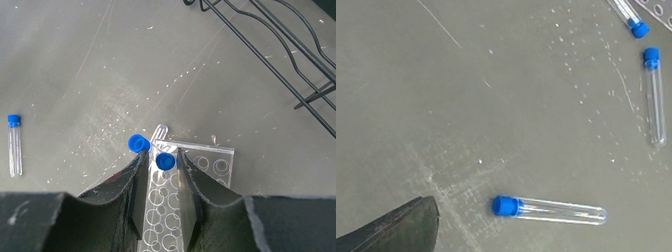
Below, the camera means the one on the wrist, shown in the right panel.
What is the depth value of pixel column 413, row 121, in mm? around 277 mm
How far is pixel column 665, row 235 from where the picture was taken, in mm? around 345 mm
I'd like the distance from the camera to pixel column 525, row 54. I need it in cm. around 32.7 cm
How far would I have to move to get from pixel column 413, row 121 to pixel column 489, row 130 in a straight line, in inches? around 2.0 in
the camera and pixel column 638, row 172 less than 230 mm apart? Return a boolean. false
